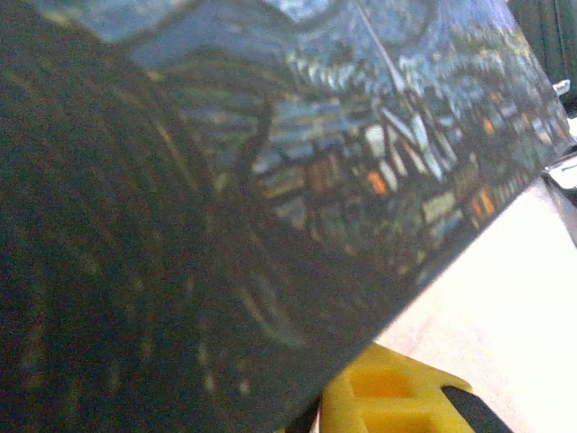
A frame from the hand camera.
(1) how much farther is the point at (466, 315) compared to the point at (522, 160)
I need it in centimeters.
Solution: around 10.1 cm
(2) I'd like to know which is nearer the camera: the point at (495, 363) or the point at (490, 82).
Solution: the point at (490, 82)
(3) Quick one: depth of the point at (534, 295) (centimeters)?
Solution: around 21.0 cm
(4) Depth of the point at (507, 153) from the viewer (centimeters)?
Solution: around 6.4 cm
(5) How far into the scene is the point at (549, 308), counting from the camera (centimeters)?
Solution: around 21.5 cm
